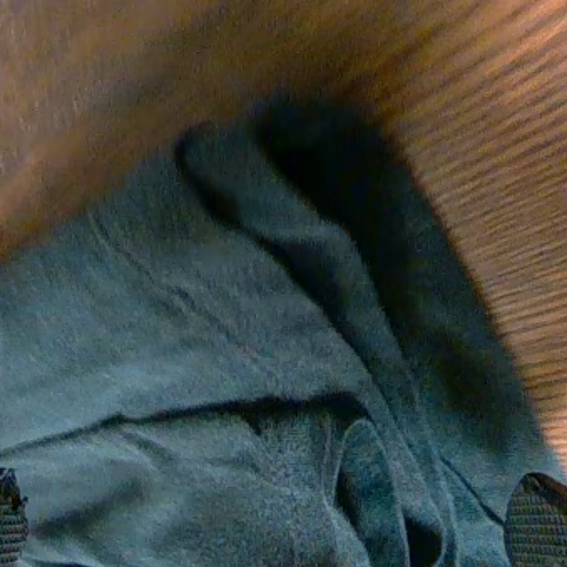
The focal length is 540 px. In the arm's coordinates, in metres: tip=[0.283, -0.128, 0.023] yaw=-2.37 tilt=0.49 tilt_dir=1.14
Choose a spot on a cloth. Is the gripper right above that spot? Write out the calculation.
Cloth: pixel (224, 367)
Going straight down, the gripper lands at: (337, 375)
Error right in the picture: about -0.029 m
Error up in the picture: about -0.008 m
Picture right, in the arm's axes = (cos(yaw), sin(yaw)) = (cos(-2.37), sin(-2.37)) = (-0.717, -0.697)
Picture up, in the arm's axes = (-sin(yaw), cos(yaw)) = (0.697, -0.717)
Move = error right * picture right + error up * picture up = -0.029 * (-0.717, -0.697) + (-0.008) * (0.697, -0.717) = (0.015, 0.026) m
Goal = tip + move = (0.283, -0.128) + (0.015, 0.026) = (0.298, -0.102) m
Length of the move = sqrt(0.015^2 + 0.026^2) = 0.030 m
Lined up (within 0.02 m)? 0.030 >= 0.02, so no
